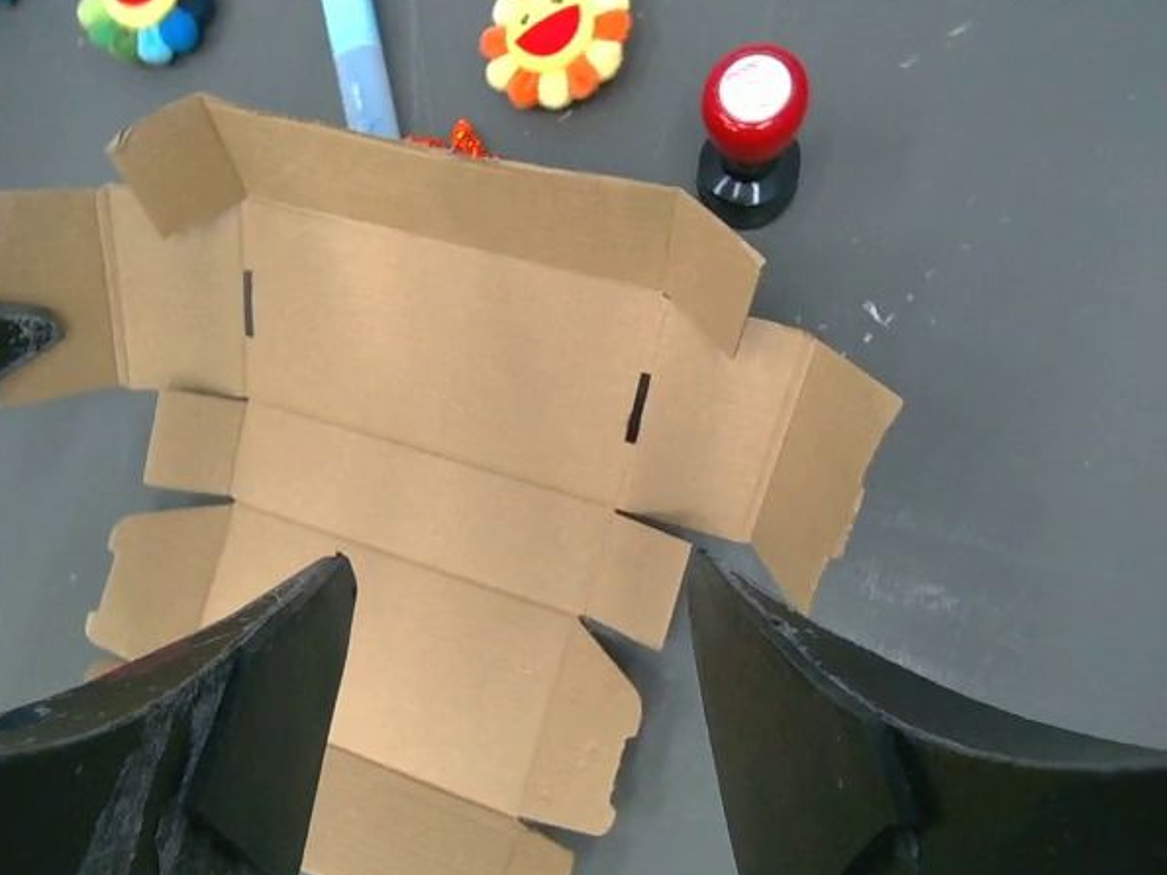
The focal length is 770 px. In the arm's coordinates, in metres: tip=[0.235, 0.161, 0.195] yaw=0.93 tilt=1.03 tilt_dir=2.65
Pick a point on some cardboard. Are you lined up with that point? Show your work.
Cardboard: at (436, 367)
Where the gripper would land, going straight down: (623, 573)
Offset right in the picture ≈ -0.075 m
Offset up in the picture ≈ 0.084 m
Picture right, in the arm's axes = (cos(yaw), sin(yaw)) = (cos(0.93), sin(0.93)) = (0.598, 0.802)
Picture up, in the arm's axes = (-sin(yaw), cos(yaw)) = (-0.802, 0.598)
Move = offset right · picture right + offset up · picture up = -0.075 · (0.598, 0.802) + 0.084 · (-0.802, 0.598) = (-0.112, -0.010) m
New position = tip + move = (0.235, 0.161) + (-0.112, -0.010) = (0.123, 0.151) m
Distance to move = √((-0.112)² + (-0.010)²) = 0.112 m
Lined up (within 0.02 m)? 0.112 ≥ 0.02, so no
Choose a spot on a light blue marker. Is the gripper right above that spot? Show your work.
Light blue marker: at (367, 50)
Where the gripper would land, going straight down: (623, 573)
Offset right in the picture ≈ -0.115 m
Offset up in the picture ≈ 0.238 m
Picture right, in the arm's axes = (cos(yaw), sin(yaw)) = (cos(0.93), sin(0.93)) = (0.598, 0.802)
Picture up, in the arm's axes = (-sin(yaw), cos(yaw)) = (-0.802, 0.598)
Move = offset right · picture right + offset up · picture up = -0.115 · (0.598, 0.802) + 0.238 · (-0.802, 0.598) = (-0.260, 0.050) m
New position = tip + move = (0.235, 0.161) + (-0.260, 0.050) = (-0.025, 0.211) m
Distance to move = √((-0.260)² + 0.050²) = 0.265 m
Lined up (within 0.02 m)? 0.265 ≥ 0.02, so no
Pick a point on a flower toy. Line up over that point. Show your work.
Flower toy: at (550, 44)
Where the gripper would land, going straight down: (623, 573)
Offset right in the picture ≈ -0.027 m
Offset up in the picture ≈ 0.224 m
Picture right, in the arm's axes = (cos(yaw), sin(yaw)) = (cos(0.93), sin(0.93)) = (0.598, 0.802)
Picture up, in the arm's axes = (-sin(yaw), cos(yaw)) = (-0.802, 0.598)
Move = offset right · picture right + offset up · picture up = -0.027 · (0.598, 0.802) + 0.224 · (-0.802, 0.598) = (-0.196, 0.112) m
New position = tip + move = (0.235, 0.161) + (-0.196, 0.112) = (0.039, 0.273) m
Distance to move = √((-0.196)² + 0.112²) = 0.226 m
Already lined up (within 0.02 m)? 0.226 ≥ 0.02, so no
